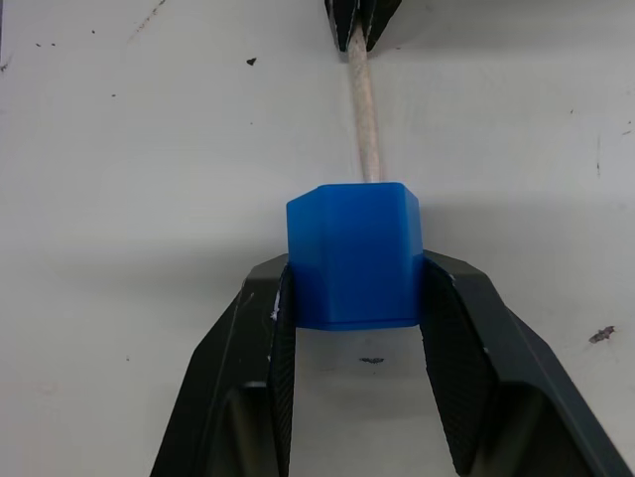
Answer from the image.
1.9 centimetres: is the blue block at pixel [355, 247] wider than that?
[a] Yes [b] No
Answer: [a]
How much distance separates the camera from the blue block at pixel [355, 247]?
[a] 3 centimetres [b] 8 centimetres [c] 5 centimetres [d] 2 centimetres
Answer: [b]
